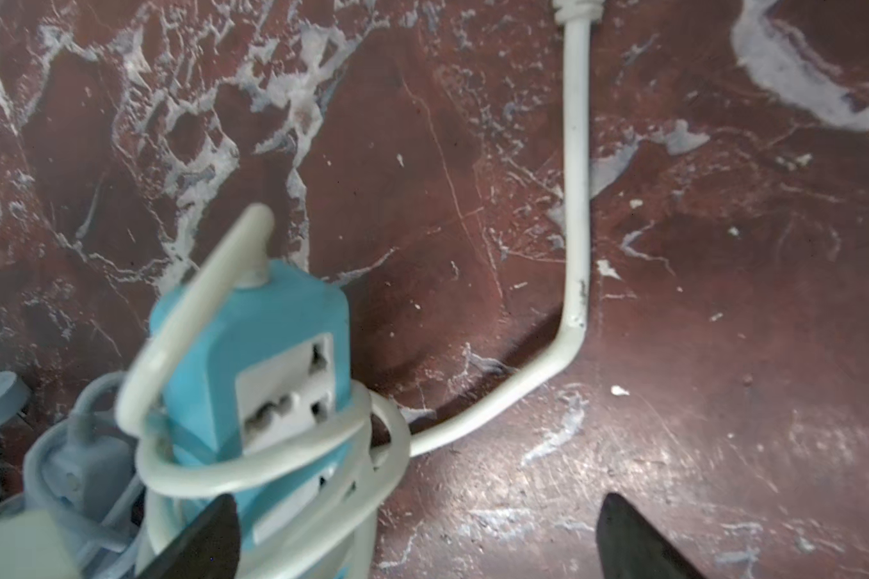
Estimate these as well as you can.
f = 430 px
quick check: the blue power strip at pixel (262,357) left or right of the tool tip left
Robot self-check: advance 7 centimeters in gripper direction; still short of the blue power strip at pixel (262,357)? No.
